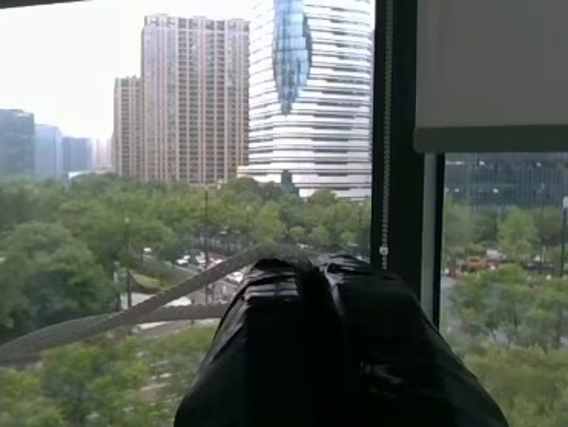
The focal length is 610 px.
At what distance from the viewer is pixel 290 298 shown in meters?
0.079

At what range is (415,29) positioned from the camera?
0.756 m

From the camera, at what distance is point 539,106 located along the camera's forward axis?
68.5 cm

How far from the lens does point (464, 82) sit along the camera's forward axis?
0.711 m

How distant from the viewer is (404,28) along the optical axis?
0.760m

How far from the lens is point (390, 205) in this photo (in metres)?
0.830

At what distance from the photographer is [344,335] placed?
2.73 inches
